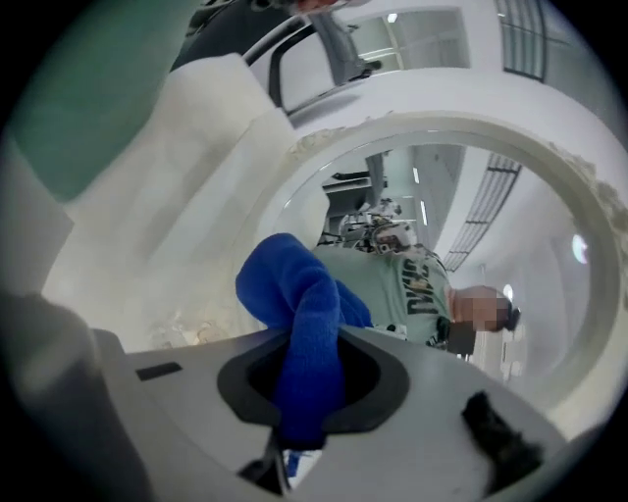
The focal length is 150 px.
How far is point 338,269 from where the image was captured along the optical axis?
616 mm

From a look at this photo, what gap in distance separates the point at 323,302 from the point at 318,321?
0.50 inches

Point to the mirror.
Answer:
(491, 225)

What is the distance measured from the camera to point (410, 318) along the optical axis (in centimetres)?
43.5

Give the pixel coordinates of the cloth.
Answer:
(303, 325)

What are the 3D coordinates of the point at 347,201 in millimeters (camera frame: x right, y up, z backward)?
(233, 352, -1020)

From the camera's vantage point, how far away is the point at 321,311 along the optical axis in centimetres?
8.8

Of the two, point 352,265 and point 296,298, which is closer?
point 296,298

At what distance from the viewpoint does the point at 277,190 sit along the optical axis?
0.894 feet

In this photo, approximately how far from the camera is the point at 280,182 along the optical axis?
0.28 metres

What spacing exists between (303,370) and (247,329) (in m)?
0.14

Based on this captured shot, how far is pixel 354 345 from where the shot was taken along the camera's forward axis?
72mm

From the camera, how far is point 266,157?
1.069ft

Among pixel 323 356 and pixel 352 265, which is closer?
pixel 323 356

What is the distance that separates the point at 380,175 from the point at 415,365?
1.04m

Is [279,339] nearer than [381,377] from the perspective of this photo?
No

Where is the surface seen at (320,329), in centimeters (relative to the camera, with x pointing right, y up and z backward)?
(0.3, -4.6, -7.9)

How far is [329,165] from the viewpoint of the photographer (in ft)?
0.99

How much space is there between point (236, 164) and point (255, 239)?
0.17 metres
